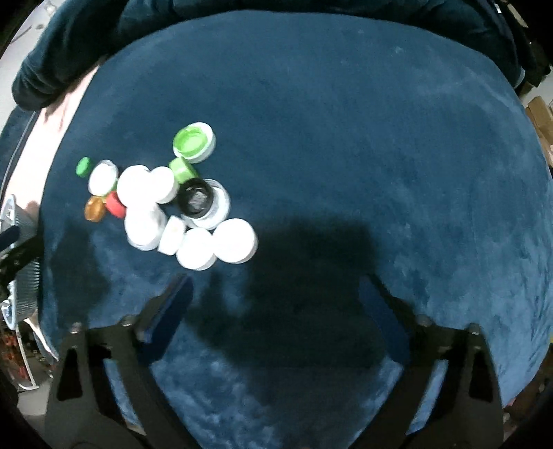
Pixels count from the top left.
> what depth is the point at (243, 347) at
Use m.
Somewhere near 0.139 m.
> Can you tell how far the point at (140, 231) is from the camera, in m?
Roughly 0.145 m from the viewpoint.
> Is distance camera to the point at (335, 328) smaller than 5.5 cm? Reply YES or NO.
NO
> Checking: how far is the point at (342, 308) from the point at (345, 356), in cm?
Roughly 4.0 cm.
